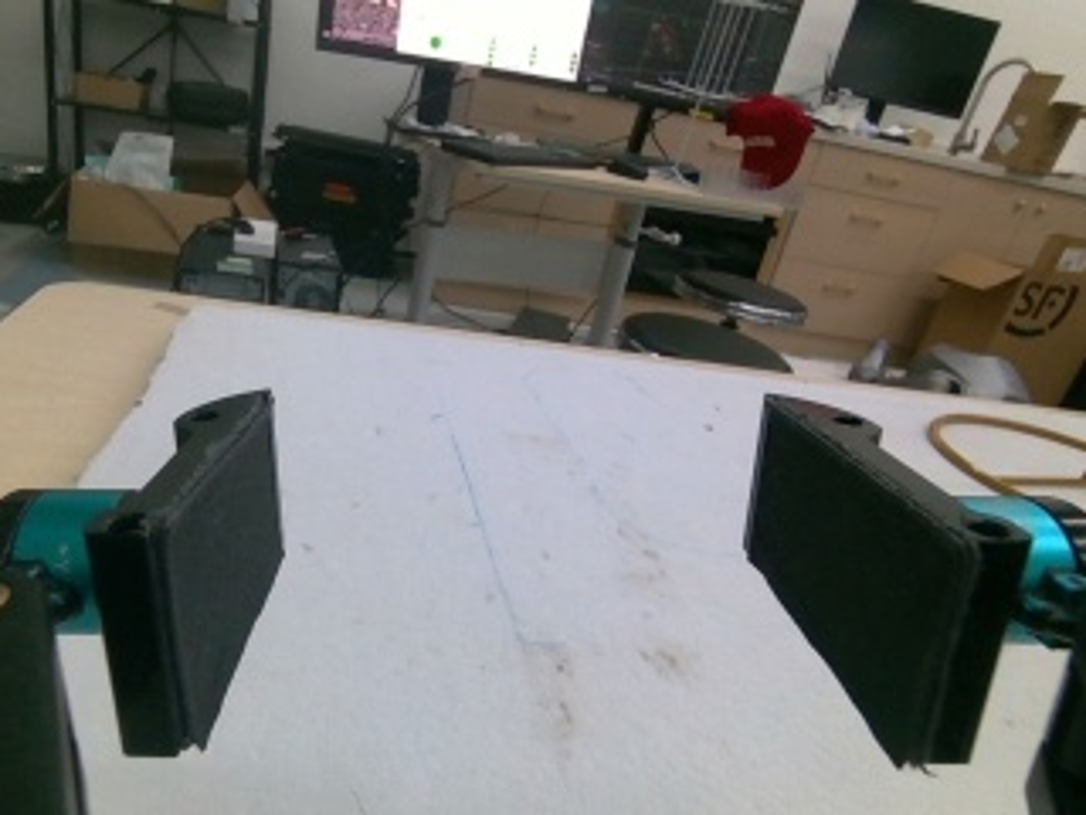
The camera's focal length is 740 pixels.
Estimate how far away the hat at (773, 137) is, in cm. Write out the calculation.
True span ≈ 20.4 cm
Edge pixels: (758, 95), (788, 178)
Span in the image = sqrt((788 - 758)^2 + (178 - 95)^2) = 88 px
Distance from the camera = focal length * true span / span in the image = 740 * 20.4 / 88 = 171.5 cm
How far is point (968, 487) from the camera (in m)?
0.379
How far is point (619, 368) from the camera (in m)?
0.452
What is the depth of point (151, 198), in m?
2.321
